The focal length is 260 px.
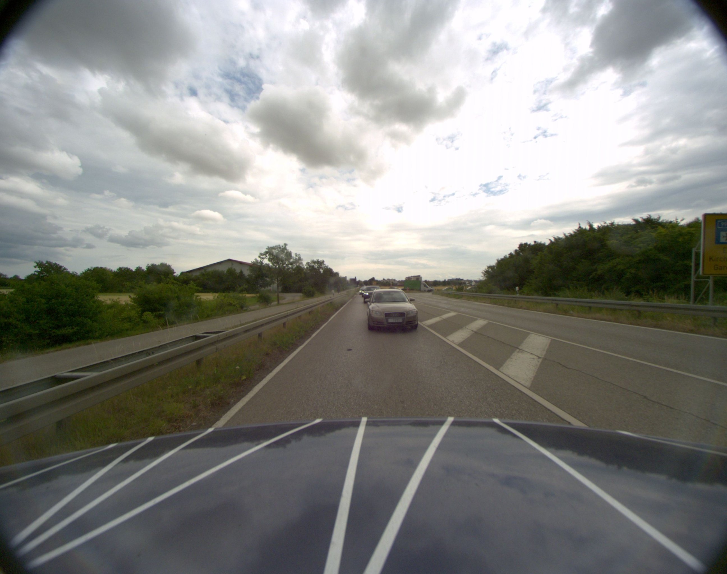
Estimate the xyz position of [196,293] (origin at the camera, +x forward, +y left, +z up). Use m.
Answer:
(13.98, 9.24, -0.19)

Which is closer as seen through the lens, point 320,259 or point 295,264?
point 295,264

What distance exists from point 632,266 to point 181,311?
27.6 m

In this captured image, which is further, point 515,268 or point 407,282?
point 407,282

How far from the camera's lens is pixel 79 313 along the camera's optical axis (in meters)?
8.29

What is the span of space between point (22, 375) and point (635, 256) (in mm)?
28470

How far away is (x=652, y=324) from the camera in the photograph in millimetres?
8560

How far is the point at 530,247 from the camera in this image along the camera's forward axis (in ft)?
145

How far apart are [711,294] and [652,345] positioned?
13855mm

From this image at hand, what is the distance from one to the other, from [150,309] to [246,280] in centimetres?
5354

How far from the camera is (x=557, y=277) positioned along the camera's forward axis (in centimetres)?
2134

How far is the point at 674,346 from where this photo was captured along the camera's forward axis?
6.30 m

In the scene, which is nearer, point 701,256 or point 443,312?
point 701,256

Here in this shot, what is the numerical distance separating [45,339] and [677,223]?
110 feet

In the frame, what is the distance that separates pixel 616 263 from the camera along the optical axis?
17.6m

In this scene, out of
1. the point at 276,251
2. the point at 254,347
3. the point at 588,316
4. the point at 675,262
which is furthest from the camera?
the point at 276,251

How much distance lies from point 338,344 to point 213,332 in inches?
232

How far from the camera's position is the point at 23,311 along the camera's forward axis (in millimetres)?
7357

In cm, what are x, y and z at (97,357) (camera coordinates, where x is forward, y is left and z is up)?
(664, 696, -177)

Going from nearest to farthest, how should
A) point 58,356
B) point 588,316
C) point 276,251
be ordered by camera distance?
point 58,356 < point 588,316 < point 276,251

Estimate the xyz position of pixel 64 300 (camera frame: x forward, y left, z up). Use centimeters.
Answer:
(806, 949, -34)

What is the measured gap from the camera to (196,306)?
45.8 ft

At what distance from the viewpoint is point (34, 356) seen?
6559mm
